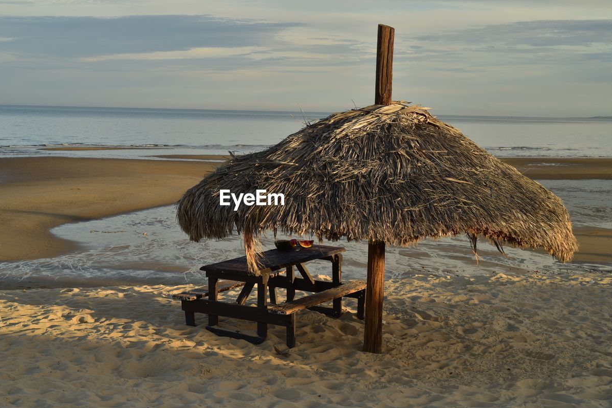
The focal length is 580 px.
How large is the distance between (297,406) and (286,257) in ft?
6.24

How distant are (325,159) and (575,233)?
30.2ft

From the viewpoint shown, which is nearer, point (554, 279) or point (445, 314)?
point (445, 314)

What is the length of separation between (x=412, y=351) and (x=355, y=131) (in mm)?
2298

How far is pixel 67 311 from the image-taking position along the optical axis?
6.76 meters

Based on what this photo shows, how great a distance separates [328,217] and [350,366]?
5.05ft

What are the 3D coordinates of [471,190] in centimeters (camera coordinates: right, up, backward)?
(140, 12, -493)

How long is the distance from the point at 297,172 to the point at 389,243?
3.23 ft

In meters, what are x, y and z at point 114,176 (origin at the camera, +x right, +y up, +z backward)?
(-6.92, 1.00, -21.03)

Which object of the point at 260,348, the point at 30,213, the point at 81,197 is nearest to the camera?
the point at 260,348

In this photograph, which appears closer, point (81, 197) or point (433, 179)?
point (433, 179)

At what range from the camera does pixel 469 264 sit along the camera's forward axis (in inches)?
388

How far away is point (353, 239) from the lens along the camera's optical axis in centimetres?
485

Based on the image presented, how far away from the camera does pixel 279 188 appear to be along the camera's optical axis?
4896 mm

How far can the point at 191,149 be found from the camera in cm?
3736

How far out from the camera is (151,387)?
4.75m

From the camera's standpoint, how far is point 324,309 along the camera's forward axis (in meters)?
6.95

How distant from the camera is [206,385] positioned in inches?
191

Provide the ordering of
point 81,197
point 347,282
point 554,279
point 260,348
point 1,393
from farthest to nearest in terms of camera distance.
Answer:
point 81,197
point 554,279
point 347,282
point 260,348
point 1,393

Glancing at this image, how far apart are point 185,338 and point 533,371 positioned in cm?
332

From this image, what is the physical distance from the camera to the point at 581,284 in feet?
26.9

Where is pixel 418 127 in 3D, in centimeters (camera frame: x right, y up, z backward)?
(102, 70, -532)

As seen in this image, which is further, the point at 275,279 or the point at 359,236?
the point at 275,279
